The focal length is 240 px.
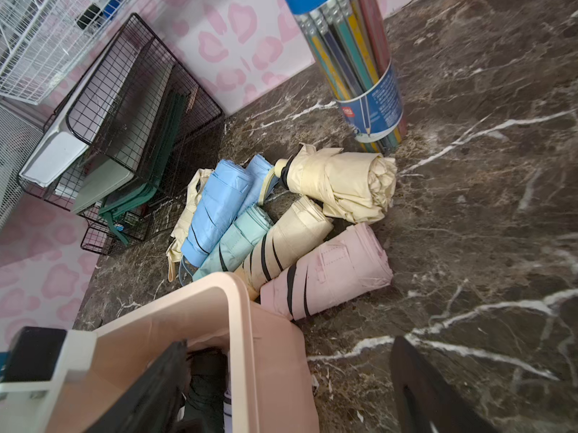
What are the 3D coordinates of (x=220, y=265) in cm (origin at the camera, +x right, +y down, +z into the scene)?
(-10.4, 7.0, 36.1)

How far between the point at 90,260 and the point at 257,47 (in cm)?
74.2

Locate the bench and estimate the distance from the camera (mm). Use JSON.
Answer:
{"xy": [493, 224], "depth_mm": 242}

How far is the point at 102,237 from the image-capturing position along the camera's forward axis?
2.391ft

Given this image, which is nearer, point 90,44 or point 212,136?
point 90,44

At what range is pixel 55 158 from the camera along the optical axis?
37.4cm

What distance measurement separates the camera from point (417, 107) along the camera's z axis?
13.25 inches

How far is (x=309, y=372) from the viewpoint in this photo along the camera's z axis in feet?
0.882

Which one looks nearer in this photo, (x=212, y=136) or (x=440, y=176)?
(x=440, y=176)

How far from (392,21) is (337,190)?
342 millimetres

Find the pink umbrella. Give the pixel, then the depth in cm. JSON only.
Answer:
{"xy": [328, 269], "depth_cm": 25.7}

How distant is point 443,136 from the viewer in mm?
302

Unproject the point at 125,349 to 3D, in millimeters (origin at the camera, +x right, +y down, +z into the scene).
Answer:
(-198, 150, 280)

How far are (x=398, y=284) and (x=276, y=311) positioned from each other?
0.136 meters

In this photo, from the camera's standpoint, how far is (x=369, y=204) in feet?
0.879

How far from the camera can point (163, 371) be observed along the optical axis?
7.9cm

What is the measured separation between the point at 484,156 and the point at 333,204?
0.532 ft

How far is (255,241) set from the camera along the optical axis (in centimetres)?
35.3

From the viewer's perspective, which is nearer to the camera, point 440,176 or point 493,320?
point 493,320
